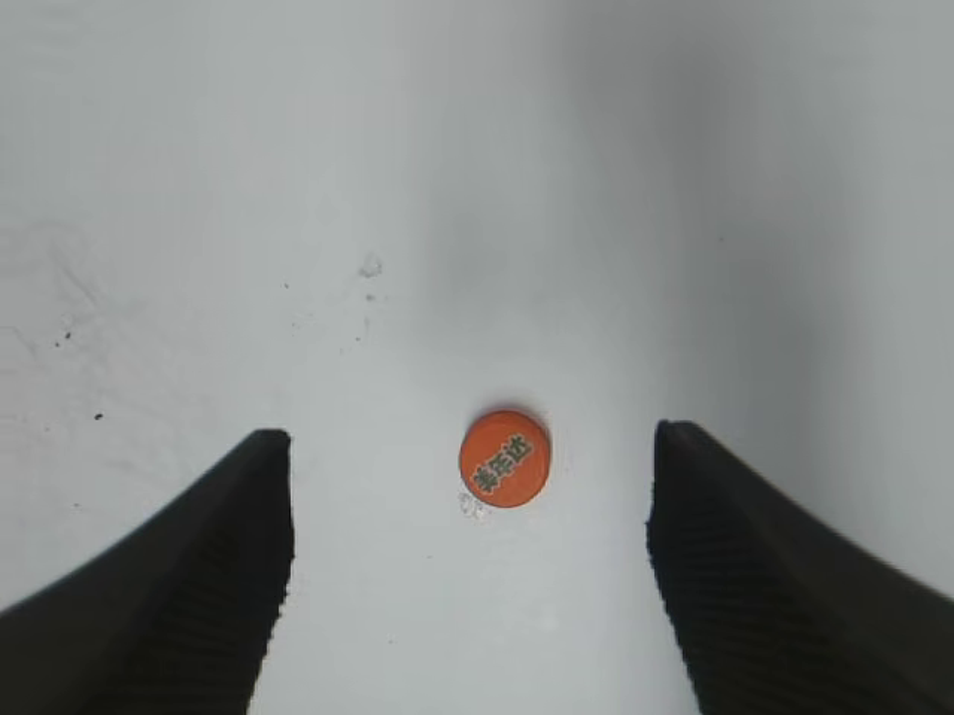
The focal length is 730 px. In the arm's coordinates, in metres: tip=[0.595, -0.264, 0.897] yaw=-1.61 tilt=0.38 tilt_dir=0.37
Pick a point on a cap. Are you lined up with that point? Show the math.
Cap: at (503, 458)
Going straight down, the gripper lands at: (521, 380)
Gap right in the image ≈ -0.005 m
Gap up in the image ≈ -0.023 m
Image right, in the arm's axes = (cos(yaw), sin(yaw)) = (cos(-1.61), sin(-1.61)) = (-0.039, -0.999)
Image up, in the arm's axes = (-sin(yaw), cos(yaw)) = (0.999, -0.039)
Move = gap right × image right + gap up × image up = -0.005 × (-0.039, -0.999) + (-0.023) × (0.999, -0.039) = (-0.023, 0.006) m
Target = tip + move = (0.595, -0.264) + (-0.023, 0.006) = (0.572, -0.258) m
Distance to move = √((-0.023)² + 0.006²) = 0.024 m
Lined up (within 0.02 m)? 0.024 ≥ 0.02, so no
